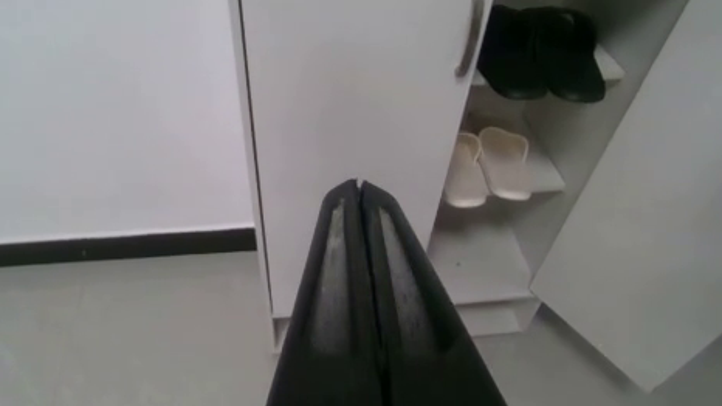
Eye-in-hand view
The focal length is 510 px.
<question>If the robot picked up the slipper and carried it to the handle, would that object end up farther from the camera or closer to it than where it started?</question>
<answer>closer</answer>
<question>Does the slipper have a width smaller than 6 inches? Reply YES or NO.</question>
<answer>YES</answer>
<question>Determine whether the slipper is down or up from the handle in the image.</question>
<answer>down</answer>
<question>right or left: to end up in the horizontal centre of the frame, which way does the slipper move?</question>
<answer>left</answer>
